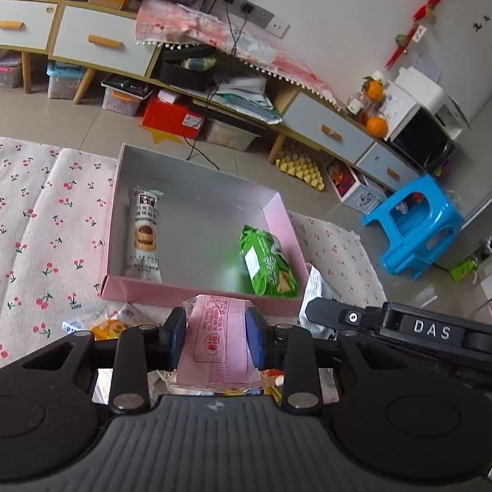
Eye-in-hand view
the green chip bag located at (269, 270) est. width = 1.8 inches
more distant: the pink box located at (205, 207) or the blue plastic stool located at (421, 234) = The blue plastic stool
